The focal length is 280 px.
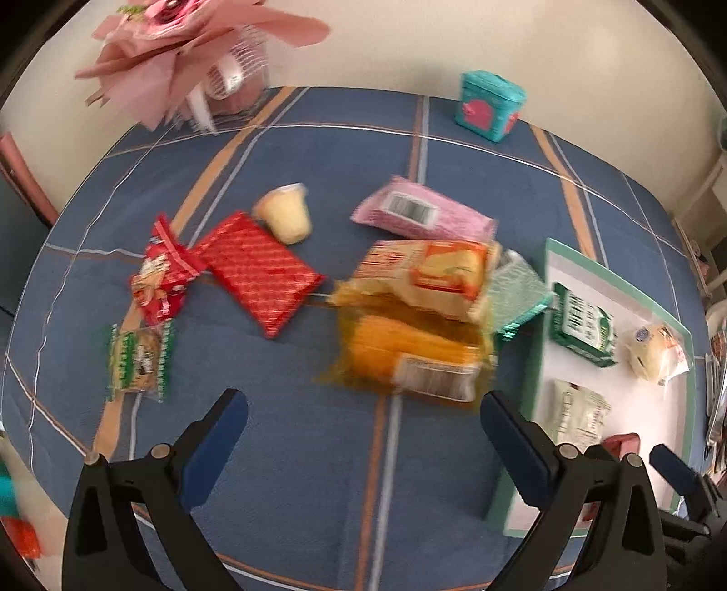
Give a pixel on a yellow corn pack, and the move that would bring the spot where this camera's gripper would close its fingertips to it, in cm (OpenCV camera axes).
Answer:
[409, 350], offset (2.4, -1.5, 1.2)

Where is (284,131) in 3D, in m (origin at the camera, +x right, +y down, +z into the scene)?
(-0.098, -0.228, 0.287)

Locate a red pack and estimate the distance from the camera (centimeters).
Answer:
[259, 272], 19.8 centimeters

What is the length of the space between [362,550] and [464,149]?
398mm

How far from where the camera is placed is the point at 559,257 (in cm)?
20.4

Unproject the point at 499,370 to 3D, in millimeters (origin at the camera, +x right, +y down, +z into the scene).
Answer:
(99, 42, 181)

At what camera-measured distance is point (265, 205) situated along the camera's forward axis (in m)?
0.20

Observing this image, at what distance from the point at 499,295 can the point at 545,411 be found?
0.10m

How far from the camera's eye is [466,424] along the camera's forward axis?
0.548 feet

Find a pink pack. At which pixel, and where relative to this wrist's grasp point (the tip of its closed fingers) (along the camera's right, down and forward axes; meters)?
[423, 213], offset (0.046, -0.108, 0.066)

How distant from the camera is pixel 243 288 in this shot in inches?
7.63

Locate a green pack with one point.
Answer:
(513, 295)

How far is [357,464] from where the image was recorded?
157 millimetres

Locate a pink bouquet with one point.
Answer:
[191, 49]

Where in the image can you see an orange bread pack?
[431, 272]

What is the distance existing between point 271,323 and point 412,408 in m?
0.11

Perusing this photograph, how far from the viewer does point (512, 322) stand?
159 mm

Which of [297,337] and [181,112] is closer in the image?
[297,337]

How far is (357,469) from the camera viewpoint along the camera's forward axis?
156 millimetres

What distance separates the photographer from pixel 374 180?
0.25m

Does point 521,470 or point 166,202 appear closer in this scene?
point 521,470

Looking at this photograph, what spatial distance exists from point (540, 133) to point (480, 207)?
0.29 metres

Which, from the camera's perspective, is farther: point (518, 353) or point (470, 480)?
point (518, 353)
